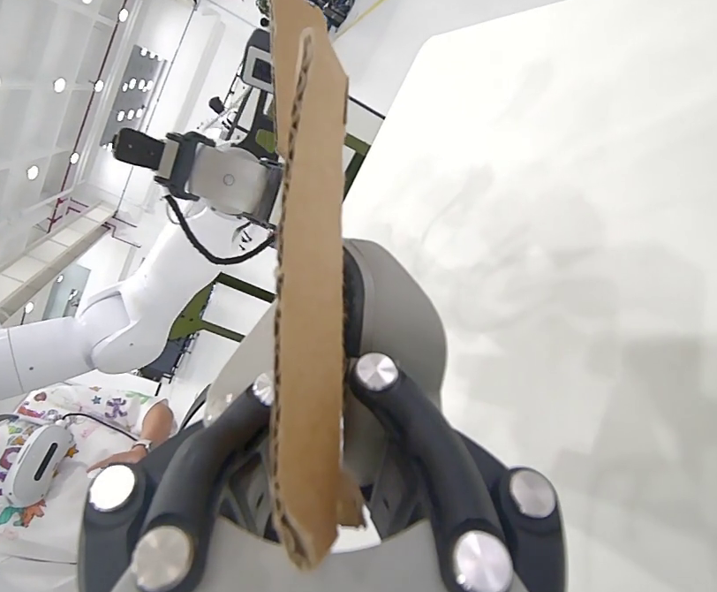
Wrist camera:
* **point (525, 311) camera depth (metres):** 0.28
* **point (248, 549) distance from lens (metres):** 0.06
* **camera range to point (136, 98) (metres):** 5.66
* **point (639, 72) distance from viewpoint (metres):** 0.25
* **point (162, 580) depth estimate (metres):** 0.06
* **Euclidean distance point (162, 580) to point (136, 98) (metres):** 7.06
